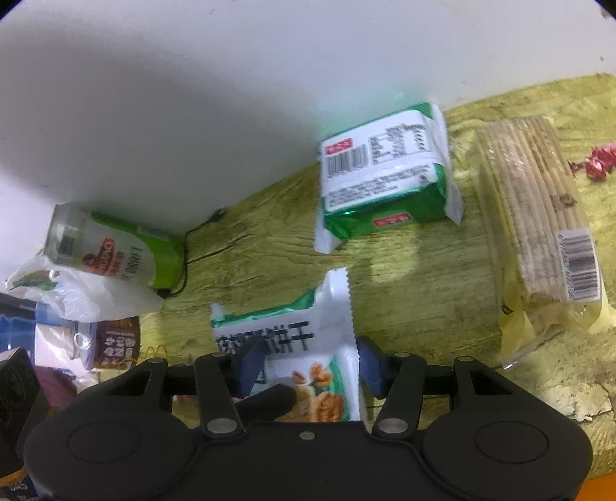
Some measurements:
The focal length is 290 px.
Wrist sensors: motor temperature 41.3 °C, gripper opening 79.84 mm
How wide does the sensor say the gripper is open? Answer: The sensor says the gripper is open 79.84 mm.
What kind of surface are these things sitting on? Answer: They are on a surface with a wood-grain look, next to a plain pale wall.
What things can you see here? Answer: Snack packets, a drink can, a clear plastic bag, a black cable
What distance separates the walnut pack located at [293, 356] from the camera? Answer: 138 mm.
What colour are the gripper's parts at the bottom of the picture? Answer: Black
